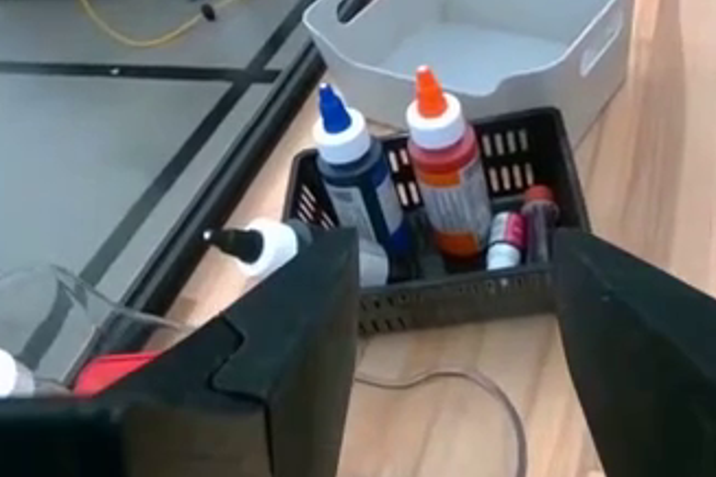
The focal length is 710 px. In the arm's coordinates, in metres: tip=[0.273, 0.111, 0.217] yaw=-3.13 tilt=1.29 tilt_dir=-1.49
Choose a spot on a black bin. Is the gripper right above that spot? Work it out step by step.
Black bin: pixel (445, 292)
Where the gripper would land: below the image
Error right in the image: about -0.031 m
Error up in the image: about 0.156 m
Image right, in the arm's axes = (cos(yaw), sin(yaw)) = (cos(-3.13), sin(-3.13)) = (-1.000, -0.012)
Image up, in the arm's axes = (-sin(yaw), cos(yaw)) = (0.012, -1.000)
Move = error right * image right + error up * image up = -0.031 * (-1.000, -0.012) + 0.156 * (0.012, -1.000) = (0.033, -0.156) m
Target = tip + move = (0.273, 0.111) + (0.033, -0.156) = (0.306, -0.045) m
Distance to move = sqrt(0.033^2 + (-0.156)^2) = 0.159 m
Lined up (within 0.02 m)? 0.159 >= 0.02, so no
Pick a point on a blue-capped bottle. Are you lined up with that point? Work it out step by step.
Blue-capped bottle: pixel (353, 165)
Where the gripper would land: below the image
Error right in the image: about -0.066 m
Error up in the image: about 0.205 m
Image right, in the arm's axes = (cos(yaw), sin(yaw)) = (cos(-3.13), sin(-3.13)) = (-1.000, -0.012)
Image up, in the arm's axes = (-sin(yaw), cos(yaw)) = (0.012, -1.000)
Move = error right * image right + error up * image up = -0.066 * (-1.000, -0.012) + 0.205 * (0.012, -1.000) = (0.068, -0.204) m
Target = tip + move = (0.273, 0.111) + (0.068, -0.204) = (0.341, -0.093) m
Distance to move = sqrt(0.068^2 + (-0.204)^2) = 0.215 m
Lined up (within 0.02 m)? 0.215 >= 0.02, so no
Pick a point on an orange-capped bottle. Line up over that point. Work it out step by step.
Orange-capped bottle: pixel (445, 156)
Where the gripper would land: below the image
Error right in the image: about -0.019 m
Error up in the image: about 0.200 m
Image right, in the arm's axes = (cos(yaw), sin(yaw)) = (cos(-3.13), sin(-3.13)) = (-1.000, -0.012)
Image up, in the arm's axes = (-sin(yaw), cos(yaw)) = (0.012, -1.000)
Move = error right * image right + error up * image up = -0.019 * (-1.000, -0.012) + 0.200 * (0.012, -1.000) = (0.021, -0.200) m
Target = tip + move = (0.273, 0.111) + (0.021, -0.200) = (0.294, -0.089) m
Distance to move = sqrt(0.021^2 + (-0.200)^2) = 0.201 m
Lined up to begin with (within 0.02 m)? 0.201 >= 0.02, so no
